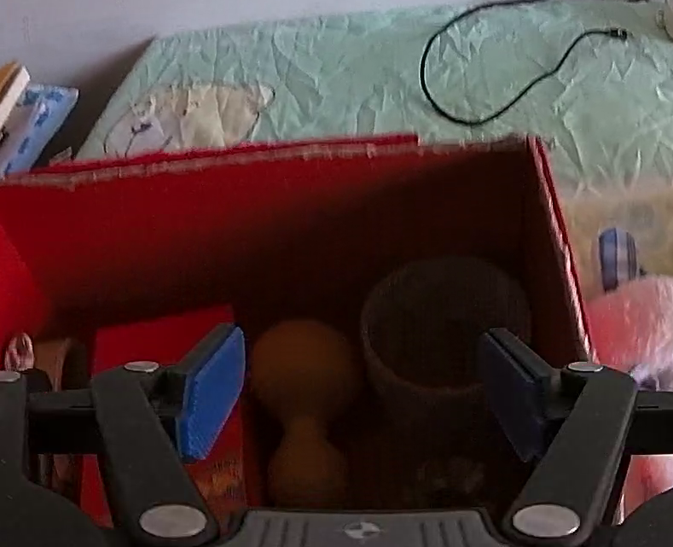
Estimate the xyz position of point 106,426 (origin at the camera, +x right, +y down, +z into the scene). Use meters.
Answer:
(-0.031, 0.021, 0.080)

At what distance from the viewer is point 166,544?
0.06 metres

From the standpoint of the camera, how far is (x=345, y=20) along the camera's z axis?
63.5cm

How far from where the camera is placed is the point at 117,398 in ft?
0.29

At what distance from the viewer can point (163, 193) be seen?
0.30 metres

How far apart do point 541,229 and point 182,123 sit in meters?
0.38

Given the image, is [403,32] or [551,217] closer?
[551,217]

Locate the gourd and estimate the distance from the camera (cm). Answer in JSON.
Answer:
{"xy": [307, 396], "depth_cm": 29.5}

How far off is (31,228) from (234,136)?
22.9 cm

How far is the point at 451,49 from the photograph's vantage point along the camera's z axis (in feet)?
1.86

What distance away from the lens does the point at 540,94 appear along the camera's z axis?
0.50 m

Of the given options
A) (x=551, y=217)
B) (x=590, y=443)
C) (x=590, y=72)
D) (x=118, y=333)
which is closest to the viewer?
(x=590, y=443)

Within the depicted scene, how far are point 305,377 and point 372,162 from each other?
0.10 meters

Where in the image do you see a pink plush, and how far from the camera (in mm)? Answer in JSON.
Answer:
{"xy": [661, 323], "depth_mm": 253}

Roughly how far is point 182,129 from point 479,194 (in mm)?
333

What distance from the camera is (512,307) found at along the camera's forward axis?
0.30m

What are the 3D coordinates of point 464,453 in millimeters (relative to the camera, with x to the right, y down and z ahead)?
(59, 86, 288)

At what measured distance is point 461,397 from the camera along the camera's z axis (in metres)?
0.27

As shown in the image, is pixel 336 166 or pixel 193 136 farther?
pixel 193 136
